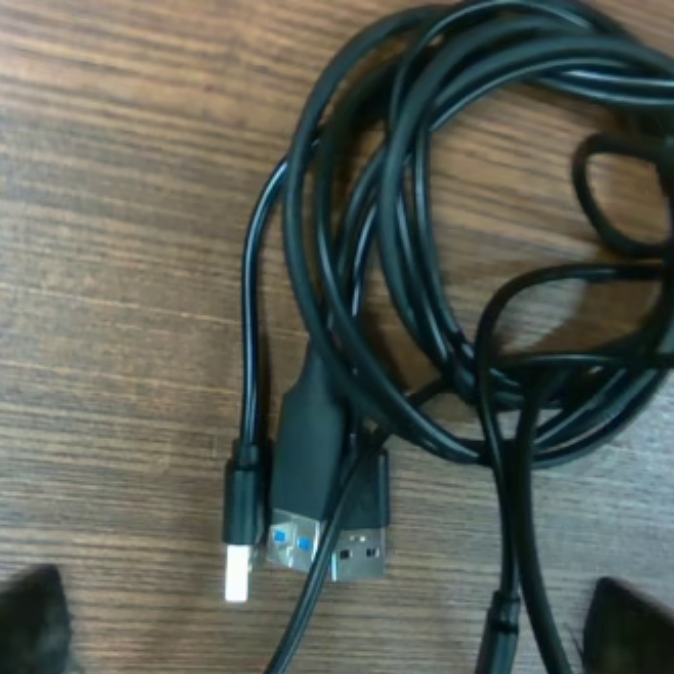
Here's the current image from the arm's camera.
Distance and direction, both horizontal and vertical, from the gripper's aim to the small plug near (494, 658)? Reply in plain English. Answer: Centering the claw on the small plug near (494, 658) means moving it 3.6cm right and 4.8cm down.
